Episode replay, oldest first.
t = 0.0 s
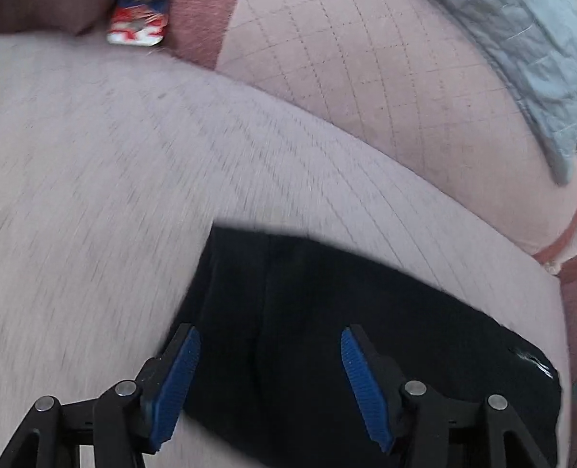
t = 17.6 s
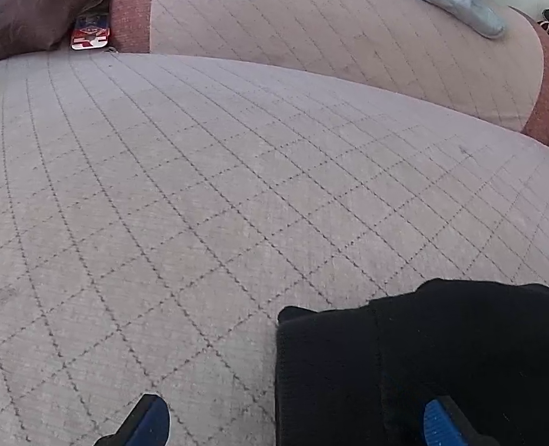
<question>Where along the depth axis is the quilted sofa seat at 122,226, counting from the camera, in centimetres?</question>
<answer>I'd say 21.1 centimeters.</answer>
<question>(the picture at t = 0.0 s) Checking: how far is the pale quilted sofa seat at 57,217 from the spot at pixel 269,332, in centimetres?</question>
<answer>Close to 13.9 centimeters.</answer>
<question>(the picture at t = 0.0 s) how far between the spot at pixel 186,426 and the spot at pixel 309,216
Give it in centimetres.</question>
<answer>Just about 15.5 centimeters.</answer>
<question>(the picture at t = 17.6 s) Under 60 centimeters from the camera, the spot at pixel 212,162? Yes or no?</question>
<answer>Yes.</answer>
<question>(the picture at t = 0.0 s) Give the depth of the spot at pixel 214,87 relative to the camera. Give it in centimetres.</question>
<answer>About 24.8 centimeters.</answer>
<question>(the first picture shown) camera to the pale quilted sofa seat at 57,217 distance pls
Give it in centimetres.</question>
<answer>I'd say 13.0 centimeters.</answer>
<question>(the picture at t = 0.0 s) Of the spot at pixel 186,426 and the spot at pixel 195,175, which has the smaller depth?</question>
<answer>The spot at pixel 186,426, it seems.</answer>
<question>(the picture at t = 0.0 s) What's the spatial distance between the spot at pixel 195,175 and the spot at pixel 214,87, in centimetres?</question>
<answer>approx 11.8 centimeters</answer>
